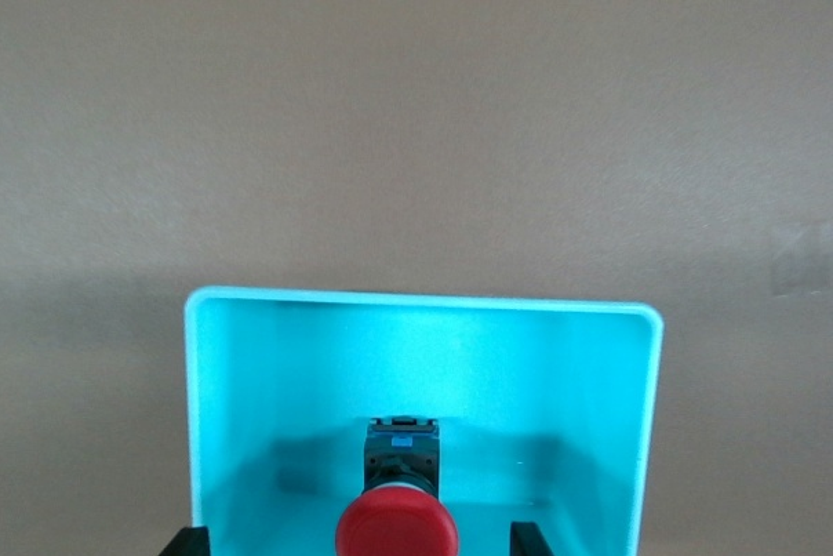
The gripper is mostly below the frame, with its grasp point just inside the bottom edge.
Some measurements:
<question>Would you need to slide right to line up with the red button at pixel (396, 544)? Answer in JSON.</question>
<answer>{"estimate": true}</answer>
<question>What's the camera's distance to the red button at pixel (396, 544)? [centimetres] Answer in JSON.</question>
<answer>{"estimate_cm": 15.9}</answer>
